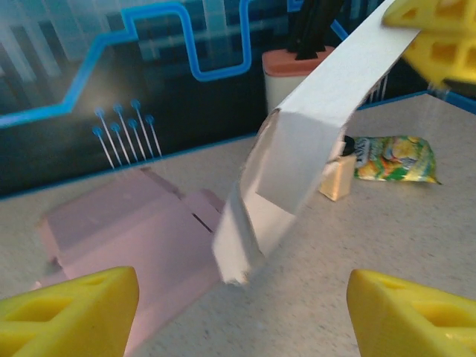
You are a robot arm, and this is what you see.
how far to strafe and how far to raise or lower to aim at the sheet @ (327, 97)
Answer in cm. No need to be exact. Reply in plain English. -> Translate 3 centimetres right and 5 centimetres up.
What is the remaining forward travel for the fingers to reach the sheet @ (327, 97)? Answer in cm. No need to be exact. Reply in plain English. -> It's 4 centimetres.
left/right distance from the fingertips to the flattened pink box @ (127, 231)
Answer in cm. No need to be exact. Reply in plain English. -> Should be 18 centimetres left.
